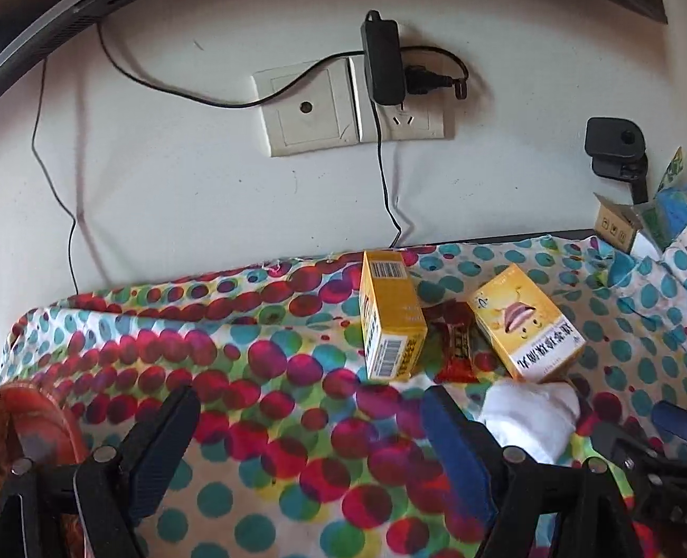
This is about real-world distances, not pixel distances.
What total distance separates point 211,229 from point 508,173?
33.4 centimetres

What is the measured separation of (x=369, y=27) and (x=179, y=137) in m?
0.201

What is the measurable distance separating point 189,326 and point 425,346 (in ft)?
0.623

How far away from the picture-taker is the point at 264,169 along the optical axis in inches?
11.67

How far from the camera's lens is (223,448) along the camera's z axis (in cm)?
18.3

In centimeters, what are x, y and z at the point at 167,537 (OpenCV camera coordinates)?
(-10.2, 15.7, 12.8)

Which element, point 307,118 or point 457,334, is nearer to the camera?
point 457,334

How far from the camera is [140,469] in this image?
5.7 centimetres

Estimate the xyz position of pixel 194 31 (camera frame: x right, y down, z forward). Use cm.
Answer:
(-12.5, -22.6, 20.6)

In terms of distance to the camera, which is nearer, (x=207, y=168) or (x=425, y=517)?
(x=425, y=517)

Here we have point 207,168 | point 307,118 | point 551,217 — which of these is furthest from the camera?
point 551,217

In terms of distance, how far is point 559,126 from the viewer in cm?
28.2

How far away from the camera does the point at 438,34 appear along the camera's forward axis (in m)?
0.229

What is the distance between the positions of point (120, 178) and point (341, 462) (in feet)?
1.115

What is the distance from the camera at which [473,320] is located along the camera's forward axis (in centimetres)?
23.8

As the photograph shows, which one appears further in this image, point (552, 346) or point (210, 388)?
point (210, 388)

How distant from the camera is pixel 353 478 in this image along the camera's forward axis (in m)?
0.164

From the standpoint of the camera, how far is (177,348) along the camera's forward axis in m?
0.248

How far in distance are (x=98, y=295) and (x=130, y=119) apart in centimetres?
21.9

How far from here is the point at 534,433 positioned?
0.429 feet

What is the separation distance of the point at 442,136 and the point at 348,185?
4.20 inches

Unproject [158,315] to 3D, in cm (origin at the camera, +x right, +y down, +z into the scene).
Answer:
(-19.3, 3.7, 29.9)

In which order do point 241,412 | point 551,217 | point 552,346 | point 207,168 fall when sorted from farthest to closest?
point 551,217
point 207,168
point 241,412
point 552,346
